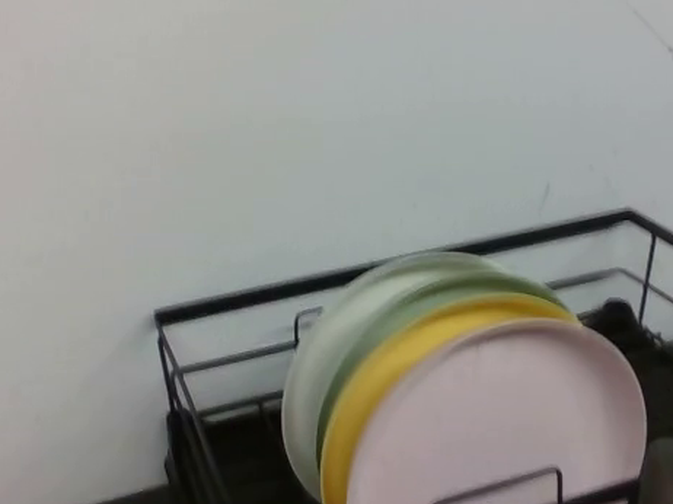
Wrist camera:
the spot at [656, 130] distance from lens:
73.3 cm
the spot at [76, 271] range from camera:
61.6 cm
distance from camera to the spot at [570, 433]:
52.3 cm
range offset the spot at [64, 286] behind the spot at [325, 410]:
11.2 cm
